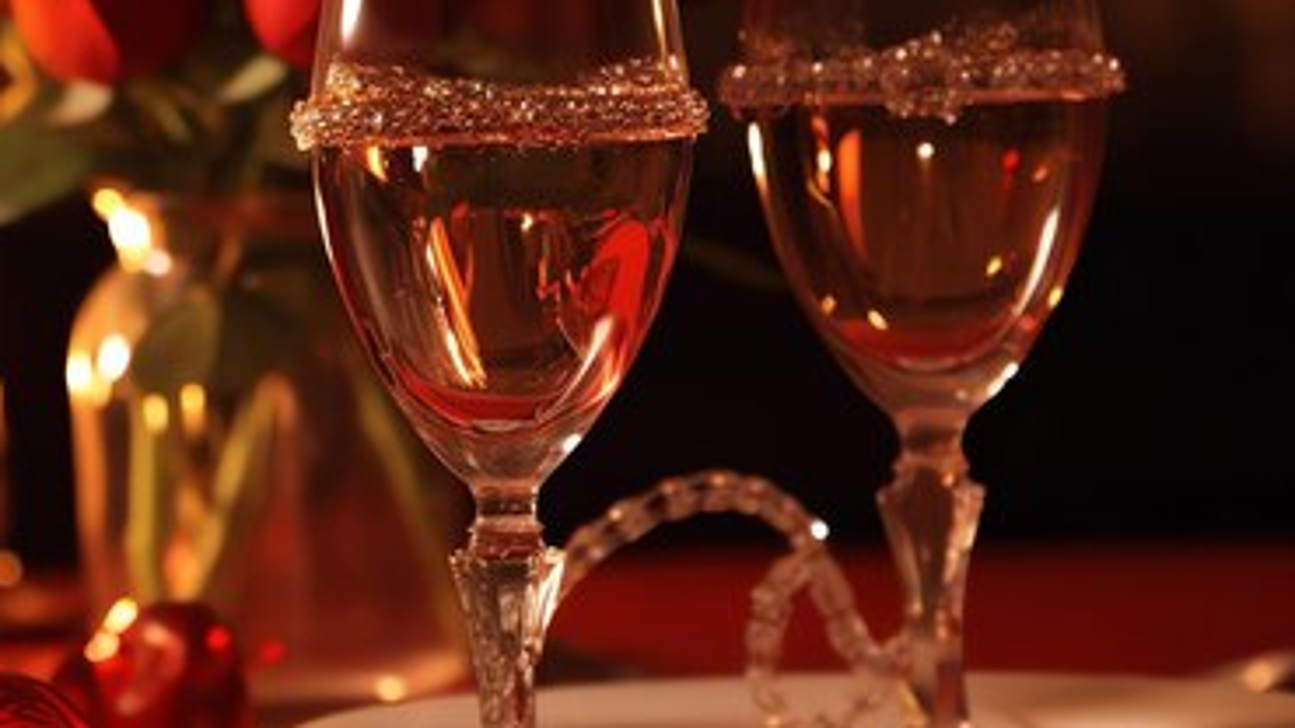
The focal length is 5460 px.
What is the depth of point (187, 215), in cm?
141.5
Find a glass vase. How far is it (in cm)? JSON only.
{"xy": [257, 453], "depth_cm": 141.6}
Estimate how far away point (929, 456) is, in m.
1.205
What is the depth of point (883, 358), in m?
1.188
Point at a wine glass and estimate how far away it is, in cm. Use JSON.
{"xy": [505, 267], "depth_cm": 109.5}
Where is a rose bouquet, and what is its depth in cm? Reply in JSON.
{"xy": [183, 134], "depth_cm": 142.1}
